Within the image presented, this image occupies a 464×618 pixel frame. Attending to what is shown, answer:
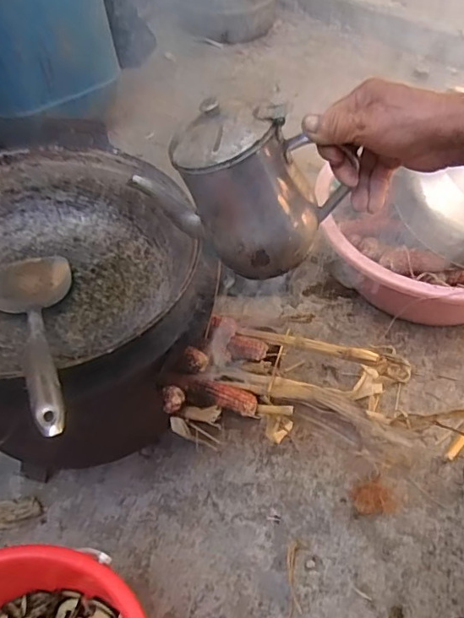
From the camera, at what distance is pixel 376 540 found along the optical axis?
2.151 feet

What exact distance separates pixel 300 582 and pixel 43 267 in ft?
1.70

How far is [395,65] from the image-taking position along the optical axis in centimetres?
159.2

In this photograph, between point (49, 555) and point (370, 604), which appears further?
point (370, 604)

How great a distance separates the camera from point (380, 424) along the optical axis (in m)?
0.54

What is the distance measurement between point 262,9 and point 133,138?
0.61m

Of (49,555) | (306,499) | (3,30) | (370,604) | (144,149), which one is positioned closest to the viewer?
(49,555)

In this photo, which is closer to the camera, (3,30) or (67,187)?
(67,187)

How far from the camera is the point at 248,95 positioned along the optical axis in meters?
1.53

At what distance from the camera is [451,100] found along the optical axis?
0.34 meters

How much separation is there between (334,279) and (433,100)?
605 millimetres

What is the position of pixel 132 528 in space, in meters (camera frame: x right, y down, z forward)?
(-0.137, 0.311, 0.697)

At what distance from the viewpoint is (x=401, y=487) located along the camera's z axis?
0.70 meters

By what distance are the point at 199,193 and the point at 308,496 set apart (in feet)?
1.58

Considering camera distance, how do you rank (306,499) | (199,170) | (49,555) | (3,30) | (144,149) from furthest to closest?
(144,149)
(3,30)
(306,499)
(49,555)
(199,170)

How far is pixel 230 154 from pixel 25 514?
1.965ft

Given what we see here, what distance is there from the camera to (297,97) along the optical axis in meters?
1.47

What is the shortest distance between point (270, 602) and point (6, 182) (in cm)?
62.1

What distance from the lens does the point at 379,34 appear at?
1607 millimetres

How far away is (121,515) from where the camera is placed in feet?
2.33

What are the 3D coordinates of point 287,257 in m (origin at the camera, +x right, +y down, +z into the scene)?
(0.050, -0.042, 0.440)

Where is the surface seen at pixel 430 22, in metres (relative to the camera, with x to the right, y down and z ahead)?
(0.588, -0.827, 1.524)
